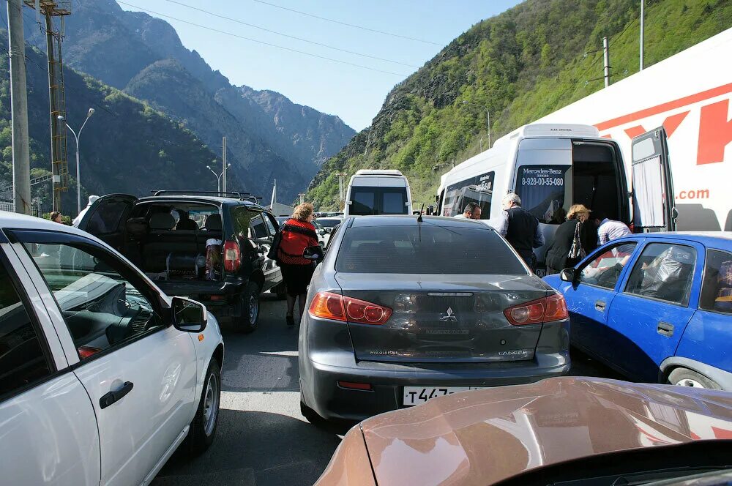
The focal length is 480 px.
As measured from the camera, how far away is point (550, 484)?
1.15 meters

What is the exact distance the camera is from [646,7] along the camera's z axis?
52344mm

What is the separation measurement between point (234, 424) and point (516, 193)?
237 inches

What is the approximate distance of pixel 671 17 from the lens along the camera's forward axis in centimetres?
4228

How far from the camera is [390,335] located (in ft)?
9.25

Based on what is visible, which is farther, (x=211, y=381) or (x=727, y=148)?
(x=727, y=148)

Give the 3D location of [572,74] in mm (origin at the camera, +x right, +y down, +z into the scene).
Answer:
(26125, -21392, 60969)

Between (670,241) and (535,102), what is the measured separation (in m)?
66.5

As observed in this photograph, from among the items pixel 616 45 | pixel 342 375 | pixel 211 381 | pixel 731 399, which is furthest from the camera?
pixel 616 45

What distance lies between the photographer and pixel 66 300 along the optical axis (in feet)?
7.48

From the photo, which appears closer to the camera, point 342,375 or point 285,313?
point 342,375

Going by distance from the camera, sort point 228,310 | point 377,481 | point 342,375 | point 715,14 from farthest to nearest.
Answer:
1. point 715,14
2. point 228,310
3. point 342,375
4. point 377,481

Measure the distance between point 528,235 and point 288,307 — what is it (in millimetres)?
3598

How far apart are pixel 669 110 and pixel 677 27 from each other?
39.6 m

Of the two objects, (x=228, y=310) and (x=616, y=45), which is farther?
(x=616, y=45)

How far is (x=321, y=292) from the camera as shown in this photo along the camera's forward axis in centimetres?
296

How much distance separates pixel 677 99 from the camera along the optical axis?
789cm

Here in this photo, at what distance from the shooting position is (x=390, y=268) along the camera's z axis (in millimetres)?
3230

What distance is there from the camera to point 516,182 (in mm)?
7973

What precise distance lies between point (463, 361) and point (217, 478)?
1.60 m

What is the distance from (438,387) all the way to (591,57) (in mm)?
68857

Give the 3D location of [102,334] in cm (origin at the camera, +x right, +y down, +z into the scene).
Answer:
(-122, 43, 224)

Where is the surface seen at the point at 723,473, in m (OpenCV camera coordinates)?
(0.73, 0.47, 0.98)
